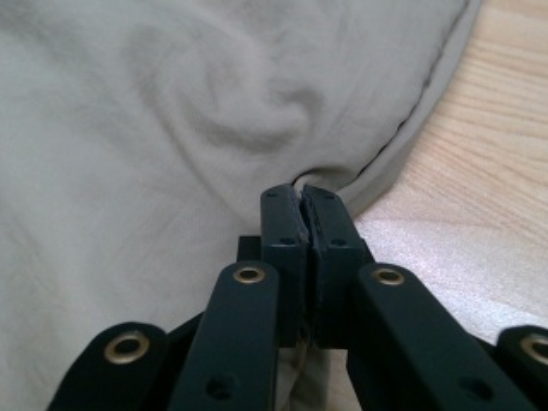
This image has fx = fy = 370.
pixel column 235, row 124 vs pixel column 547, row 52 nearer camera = pixel column 235, row 124
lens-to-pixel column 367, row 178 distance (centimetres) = 10.5
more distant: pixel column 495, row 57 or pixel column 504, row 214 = pixel column 495, row 57
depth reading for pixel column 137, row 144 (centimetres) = 12.3
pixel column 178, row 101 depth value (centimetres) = 12.6
